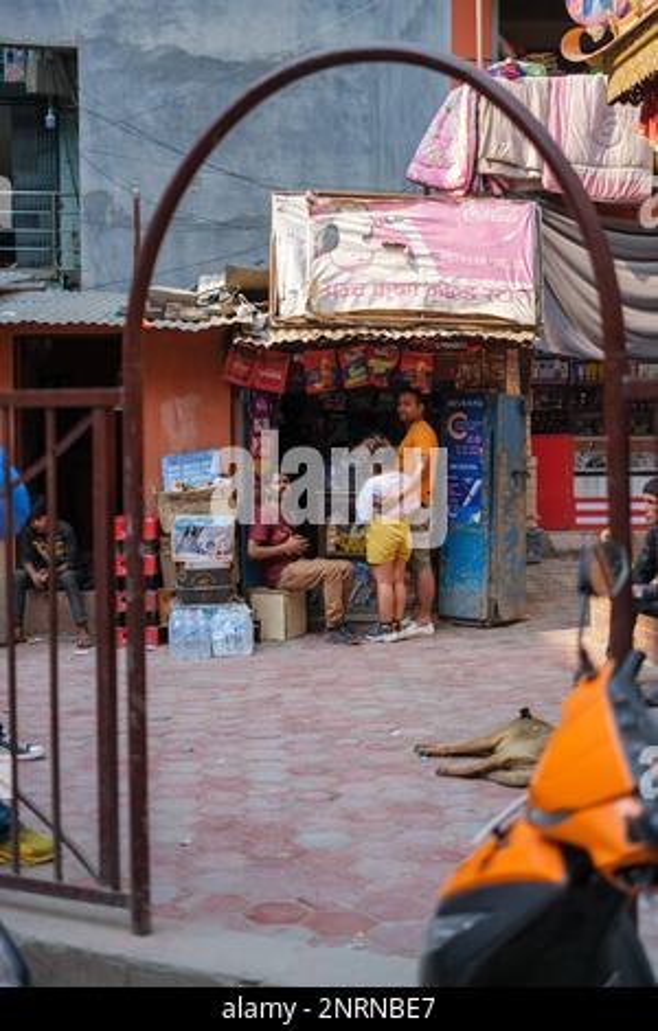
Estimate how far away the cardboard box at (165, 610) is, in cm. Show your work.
Endpoints: (164, 587), (164, 627)
Real size: about 33.9 cm
Size in the image = 627 - 587 = 40 px
Focal length: about 1190 px
Depth = focal length * real size / size in the image = 1190 * 33.9 / 40 = 1008.5 cm
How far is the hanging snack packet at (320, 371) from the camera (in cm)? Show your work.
Endpoints: (318, 349), (318, 393)
Real size: about 37.9 cm
Size in the image = 393 - 349 = 44 px
Depth = focal length * real size / size in the image = 1190 * 37.9 / 44 = 1025.0 cm
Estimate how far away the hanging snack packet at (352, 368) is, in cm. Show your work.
Endpoints: (354, 346), (354, 389)
Real size: about 36.9 cm
Size in the image = 389 - 346 = 43 px
Depth = focal length * real size / size in the image = 1190 * 36.9 / 43 = 1021.2 cm
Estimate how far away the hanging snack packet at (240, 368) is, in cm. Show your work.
Endpoints: (240, 348), (240, 387)
Real size: about 33.9 cm
Size in the image = 387 - 348 = 39 px
Depth = focal length * real size / size in the image = 1190 * 33.9 / 39 = 1034.4 cm
